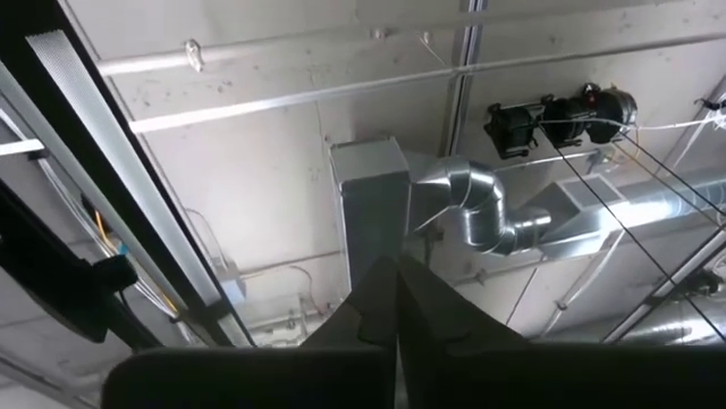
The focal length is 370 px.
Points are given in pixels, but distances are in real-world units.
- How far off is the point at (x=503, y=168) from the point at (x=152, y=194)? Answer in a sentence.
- Between the point at (x=152, y=194) and the point at (x=503, y=168), the distance is 7.3 ft.
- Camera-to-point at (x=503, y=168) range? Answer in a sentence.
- The scene depth at the point at (x=503, y=168) is 8.5 ft.
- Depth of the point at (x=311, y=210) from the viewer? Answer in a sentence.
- The camera sees the point at (x=311, y=210) at a depth of 8.1 ft.
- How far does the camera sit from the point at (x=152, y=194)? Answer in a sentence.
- Looking through the camera, the point at (x=152, y=194) is about 3.6 ft away.
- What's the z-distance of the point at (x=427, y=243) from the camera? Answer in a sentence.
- The point at (x=427, y=243) lies at roughly 10.2 ft from the camera.
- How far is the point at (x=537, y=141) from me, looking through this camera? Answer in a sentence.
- Looking through the camera, the point at (x=537, y=141) is about 7.8 ft away.
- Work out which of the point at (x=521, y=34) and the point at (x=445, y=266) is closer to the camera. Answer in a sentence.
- In the depth comparison of the point at (x=521, y=34) and the point at (x=445, y=266), the closer one is the point at (x=521, y=34).
